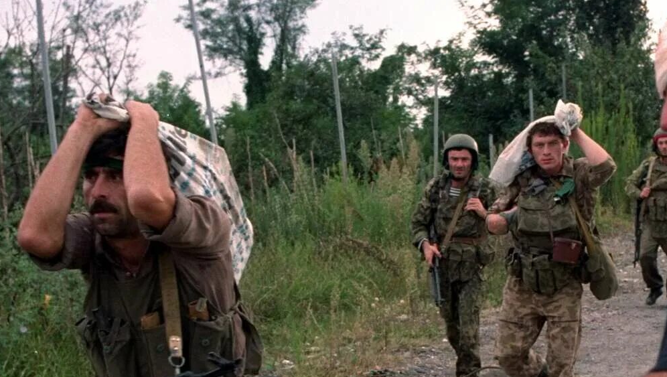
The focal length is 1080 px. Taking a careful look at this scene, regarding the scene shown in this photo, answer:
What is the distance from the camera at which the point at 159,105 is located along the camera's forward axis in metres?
31.3

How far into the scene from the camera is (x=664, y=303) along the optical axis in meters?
11.0

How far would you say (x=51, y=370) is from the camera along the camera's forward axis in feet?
21.5

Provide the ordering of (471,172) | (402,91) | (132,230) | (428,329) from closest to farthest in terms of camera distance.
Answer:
(132,230), (471,172), (428,329), (402,91)

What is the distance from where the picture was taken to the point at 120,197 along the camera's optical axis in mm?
3331

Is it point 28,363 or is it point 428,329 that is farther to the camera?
point 428,329

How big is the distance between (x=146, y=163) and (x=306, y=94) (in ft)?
85.6

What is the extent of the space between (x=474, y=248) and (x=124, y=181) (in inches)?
195

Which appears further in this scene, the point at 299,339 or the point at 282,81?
the point at 282,81

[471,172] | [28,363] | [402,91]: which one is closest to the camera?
[28,363]

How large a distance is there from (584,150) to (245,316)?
143 inches

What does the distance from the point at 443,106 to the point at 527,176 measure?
2450cm

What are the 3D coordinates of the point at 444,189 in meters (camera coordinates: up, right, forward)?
(0.00, 0.83, 8.01)

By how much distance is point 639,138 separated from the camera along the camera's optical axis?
70.2 ft

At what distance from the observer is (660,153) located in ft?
35.1

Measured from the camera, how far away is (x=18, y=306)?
22.3 ft

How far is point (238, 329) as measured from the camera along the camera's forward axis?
343 centimetres

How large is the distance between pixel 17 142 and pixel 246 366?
779 centimetres

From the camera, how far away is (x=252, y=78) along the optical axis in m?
39.6

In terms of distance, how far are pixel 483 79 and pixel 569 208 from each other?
80.0 ft

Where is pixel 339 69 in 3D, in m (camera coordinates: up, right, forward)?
(3.49, 0.20, 32.06)

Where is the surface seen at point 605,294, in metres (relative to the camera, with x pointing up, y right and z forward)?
(-0.64, 1.64, 6.42)

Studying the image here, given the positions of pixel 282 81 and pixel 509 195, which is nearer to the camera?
pixel 509 195
